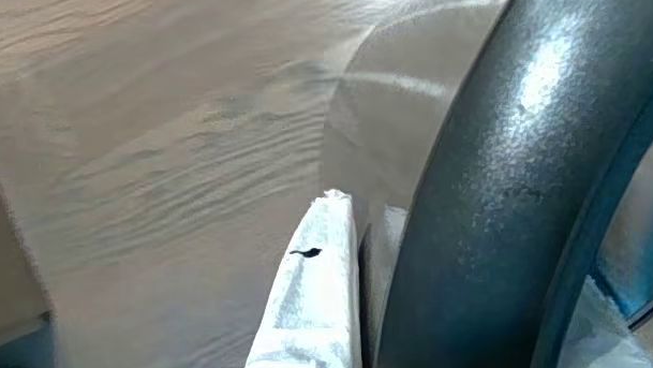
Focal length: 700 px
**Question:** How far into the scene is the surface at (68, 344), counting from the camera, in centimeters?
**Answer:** 89.0

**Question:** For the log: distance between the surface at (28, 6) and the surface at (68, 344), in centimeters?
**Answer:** 42.0

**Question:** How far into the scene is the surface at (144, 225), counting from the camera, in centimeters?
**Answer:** 85.4

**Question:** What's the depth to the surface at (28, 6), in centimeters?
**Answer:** 88.2

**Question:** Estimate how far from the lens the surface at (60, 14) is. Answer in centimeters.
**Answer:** 87.0

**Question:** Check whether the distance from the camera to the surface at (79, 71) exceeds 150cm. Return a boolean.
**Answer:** false

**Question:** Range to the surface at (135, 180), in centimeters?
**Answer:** 85.5

